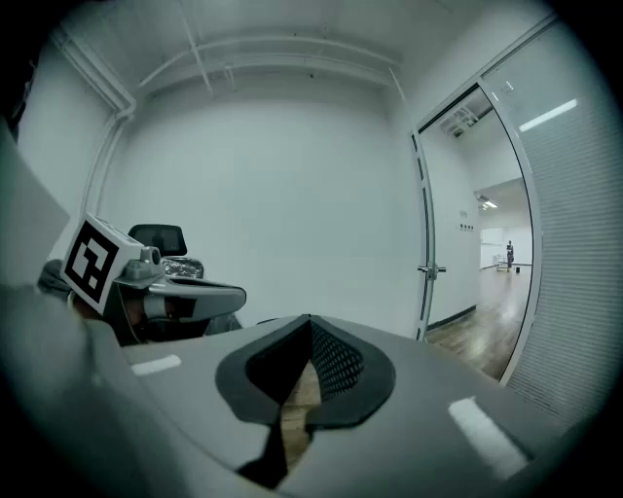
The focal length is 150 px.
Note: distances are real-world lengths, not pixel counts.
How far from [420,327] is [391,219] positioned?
3.577ft

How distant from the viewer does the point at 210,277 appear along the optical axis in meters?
1.101

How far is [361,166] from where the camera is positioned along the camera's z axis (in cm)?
127.6

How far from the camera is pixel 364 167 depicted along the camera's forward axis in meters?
1.282

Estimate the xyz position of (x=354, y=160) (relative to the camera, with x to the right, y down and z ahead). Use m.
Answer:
(0.406, -0.845, 1.265)

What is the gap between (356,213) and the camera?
1.276 metres

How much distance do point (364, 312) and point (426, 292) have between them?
0.612 m

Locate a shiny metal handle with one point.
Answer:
(427, 269)

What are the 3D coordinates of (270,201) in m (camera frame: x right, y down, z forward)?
(-0.351, -0.378, 1.157)

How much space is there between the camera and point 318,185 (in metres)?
1.217

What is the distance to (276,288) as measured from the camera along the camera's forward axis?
3.882 feet

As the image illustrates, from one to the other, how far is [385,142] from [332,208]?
1043mm

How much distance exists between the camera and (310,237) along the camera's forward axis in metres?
1.215

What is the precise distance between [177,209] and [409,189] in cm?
220.6

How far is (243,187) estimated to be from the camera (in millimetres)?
1120
